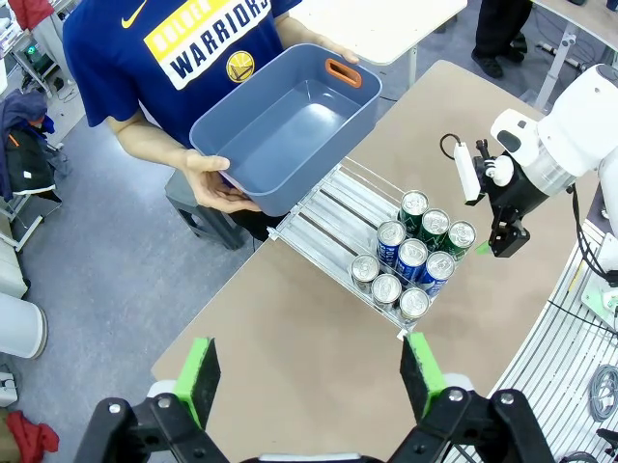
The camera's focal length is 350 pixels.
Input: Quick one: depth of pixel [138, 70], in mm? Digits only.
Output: 504
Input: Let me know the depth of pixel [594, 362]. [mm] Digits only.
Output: 658
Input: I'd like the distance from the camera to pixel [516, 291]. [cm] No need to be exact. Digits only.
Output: 66
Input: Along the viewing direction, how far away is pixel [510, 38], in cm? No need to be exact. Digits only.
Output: 170
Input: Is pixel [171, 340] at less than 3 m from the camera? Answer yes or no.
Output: Yes
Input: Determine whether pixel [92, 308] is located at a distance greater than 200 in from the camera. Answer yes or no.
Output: No
